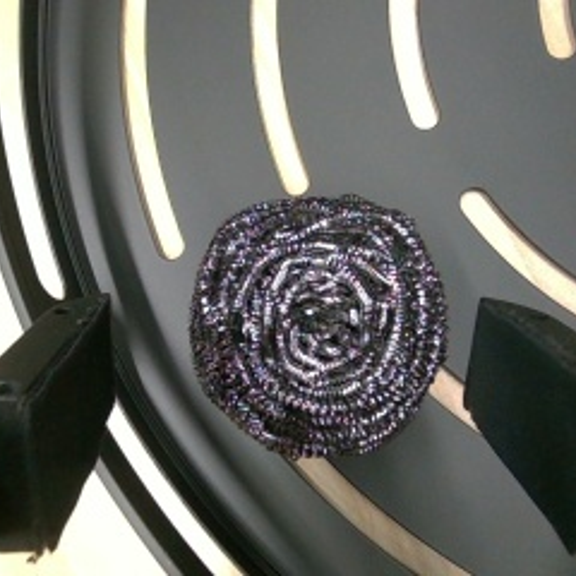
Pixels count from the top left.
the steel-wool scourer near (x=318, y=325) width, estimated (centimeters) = 5.5
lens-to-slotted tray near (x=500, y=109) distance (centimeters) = 14.4
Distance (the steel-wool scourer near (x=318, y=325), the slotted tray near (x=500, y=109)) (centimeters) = 8.9
